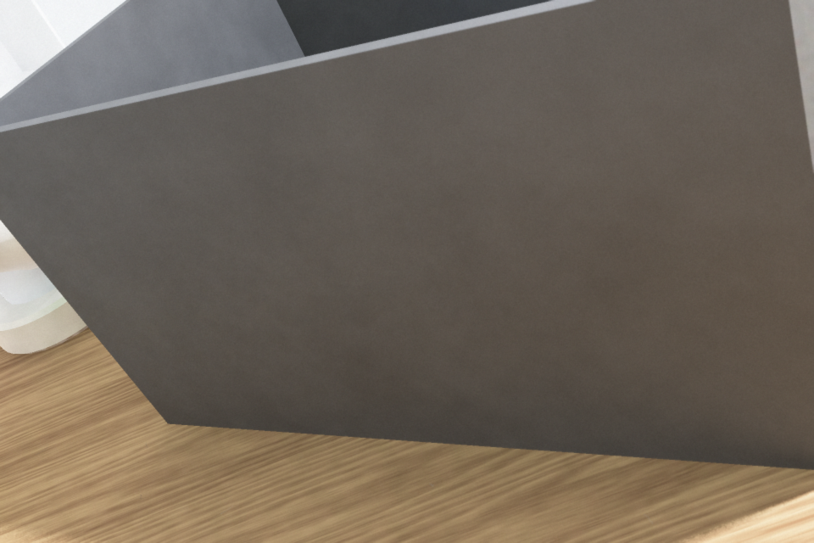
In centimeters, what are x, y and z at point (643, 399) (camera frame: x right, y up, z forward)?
(10.1, -5.5, 36.2)

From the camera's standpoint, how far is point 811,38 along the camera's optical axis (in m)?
0.274

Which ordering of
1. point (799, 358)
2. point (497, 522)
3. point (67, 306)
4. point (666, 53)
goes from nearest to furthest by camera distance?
1. point (666, 53)
2. point (799, 358)
3. point (497, 522)
4. point (67, 306)

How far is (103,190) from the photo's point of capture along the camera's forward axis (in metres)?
0.407

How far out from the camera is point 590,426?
38.9 cm

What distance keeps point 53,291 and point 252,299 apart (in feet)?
1.144

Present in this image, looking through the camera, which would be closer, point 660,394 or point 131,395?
point 660,394

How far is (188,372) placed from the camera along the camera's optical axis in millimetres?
497

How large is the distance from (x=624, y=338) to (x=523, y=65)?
0.126 metres

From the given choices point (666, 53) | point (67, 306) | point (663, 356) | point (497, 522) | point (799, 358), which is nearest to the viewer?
point (666, 53)

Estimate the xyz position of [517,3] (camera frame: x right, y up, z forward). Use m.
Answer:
(0.076, 0.184, 0.583)

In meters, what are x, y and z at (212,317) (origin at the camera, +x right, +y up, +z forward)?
(-0.103, -0.024, 0.447)

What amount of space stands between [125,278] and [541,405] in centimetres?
22.9

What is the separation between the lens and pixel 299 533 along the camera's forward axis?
1.431ft

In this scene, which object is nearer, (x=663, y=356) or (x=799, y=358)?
(x=799, y=358)

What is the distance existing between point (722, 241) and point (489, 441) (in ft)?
0.589

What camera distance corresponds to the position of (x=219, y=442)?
1.703 ft

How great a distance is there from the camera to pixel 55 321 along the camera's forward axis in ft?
2.244

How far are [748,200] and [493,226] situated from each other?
9.3 cm

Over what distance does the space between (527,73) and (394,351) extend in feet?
0.566

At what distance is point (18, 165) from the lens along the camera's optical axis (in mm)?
420

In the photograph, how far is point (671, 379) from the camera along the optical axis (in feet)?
1.140
